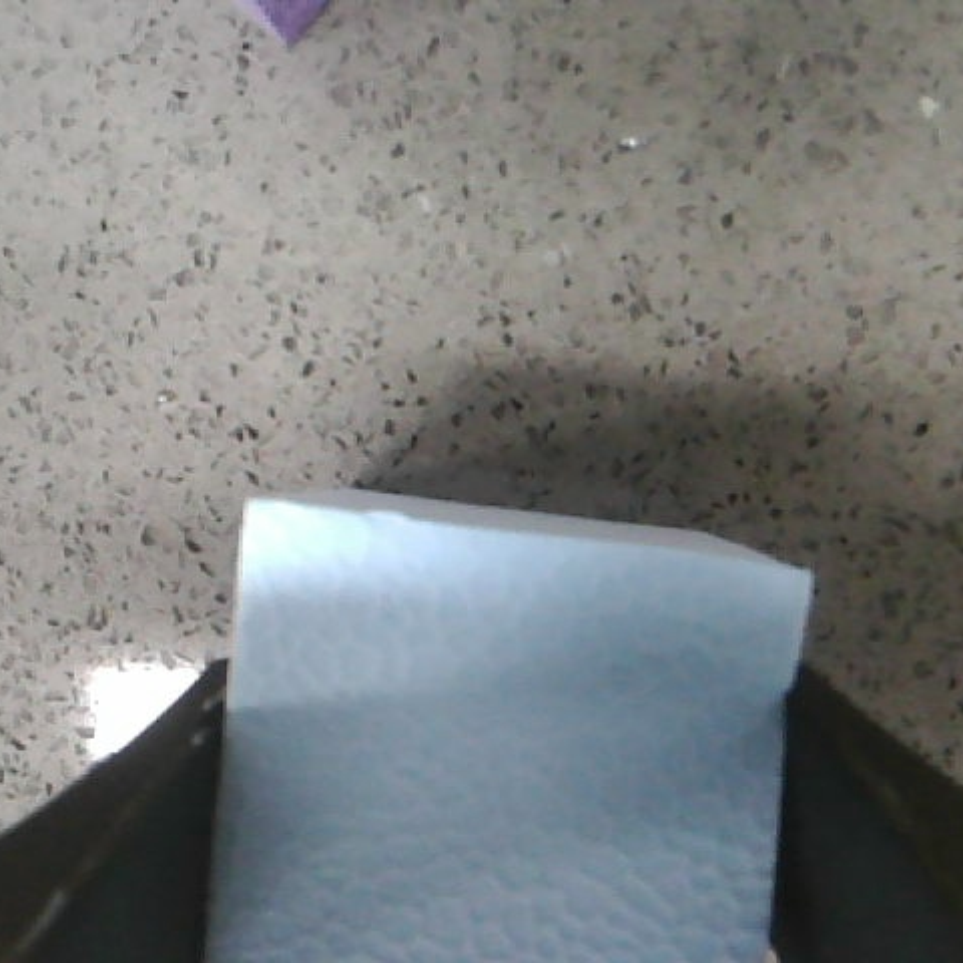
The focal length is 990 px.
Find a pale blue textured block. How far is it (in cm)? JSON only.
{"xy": [502, 751], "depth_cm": 10.1}
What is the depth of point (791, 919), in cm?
9.9
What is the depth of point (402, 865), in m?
0.101
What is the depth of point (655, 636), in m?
0.102
